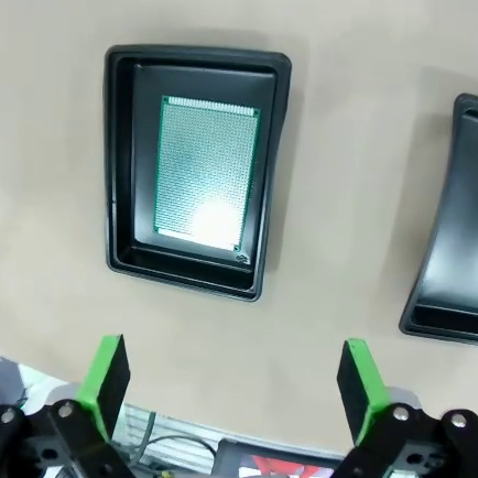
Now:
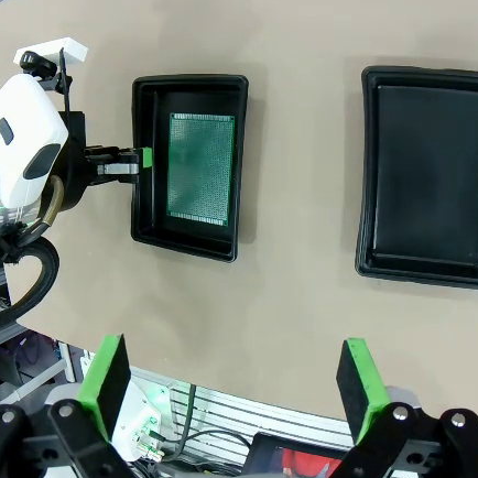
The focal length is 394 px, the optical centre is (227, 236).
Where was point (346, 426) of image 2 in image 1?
[320, 435]
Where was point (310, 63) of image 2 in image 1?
[379, 63]
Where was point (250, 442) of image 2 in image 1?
[215, 447]
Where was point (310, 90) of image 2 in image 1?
[373, 100]
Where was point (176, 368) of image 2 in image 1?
[150, 400]
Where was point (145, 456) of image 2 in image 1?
hidden
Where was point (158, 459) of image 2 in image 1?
hidden
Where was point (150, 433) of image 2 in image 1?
hidden
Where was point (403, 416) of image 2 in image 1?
on the gripper
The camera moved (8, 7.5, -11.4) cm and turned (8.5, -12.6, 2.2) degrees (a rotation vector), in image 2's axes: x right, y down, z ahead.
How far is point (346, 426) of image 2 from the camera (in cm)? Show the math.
Match in image 1: (320, 435)
Lens distortion: too large to triangulate
Estimated depth ≈ 58.2 cm
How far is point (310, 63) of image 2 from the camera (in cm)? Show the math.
Match in image 1: (379, 63)
Lens distortion: too large to triangulate
Estimated depth ≈ 35.4 cm
